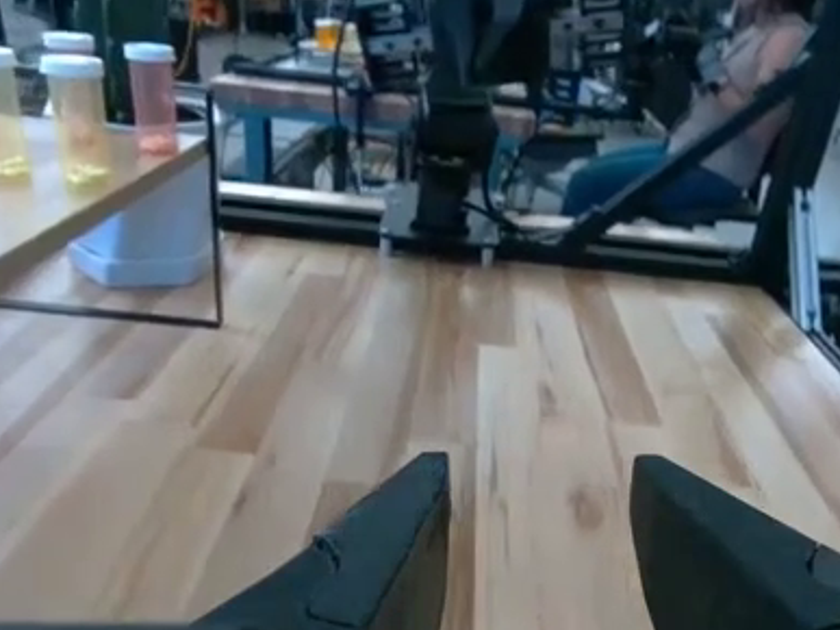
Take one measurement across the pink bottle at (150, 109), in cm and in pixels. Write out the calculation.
Real size: about 6.2 cm
Endpoints: (149, 43), (152, 152)
Size in the image = sqrt((152 - 149)^2 + (152 - 43)^2) = 109 px
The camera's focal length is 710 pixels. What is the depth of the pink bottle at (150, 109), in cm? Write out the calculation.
Distance = focal length * real size / size in the image = 710 * 6.2 / 109 = 40.4 cm
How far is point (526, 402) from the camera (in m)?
0.505
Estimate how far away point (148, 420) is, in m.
0.435
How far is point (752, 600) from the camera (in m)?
0.070
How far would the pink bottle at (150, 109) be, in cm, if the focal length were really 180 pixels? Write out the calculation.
Distance = focal length * real size / size in the image = 180 * 6.2 / 109 = 10.2 cm
